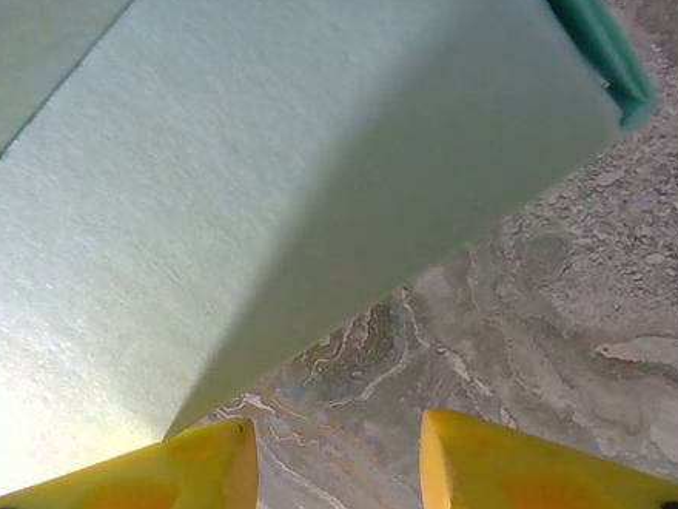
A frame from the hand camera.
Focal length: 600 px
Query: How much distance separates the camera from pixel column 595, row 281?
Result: Pixel column 595, row 281 sits about 0.140 meters away.
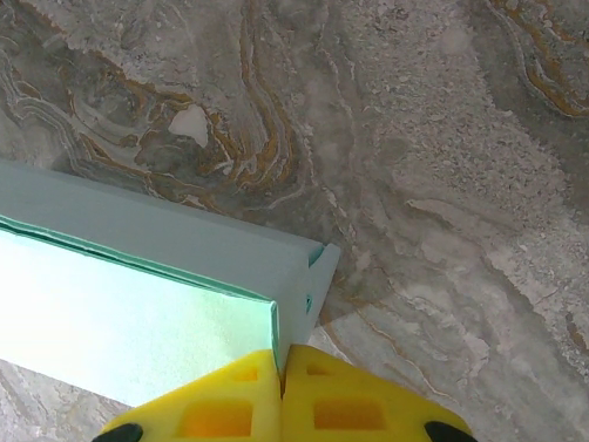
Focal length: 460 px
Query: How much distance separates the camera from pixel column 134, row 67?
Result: Pixel column 134, row 67 sits about 0.225 meters away.
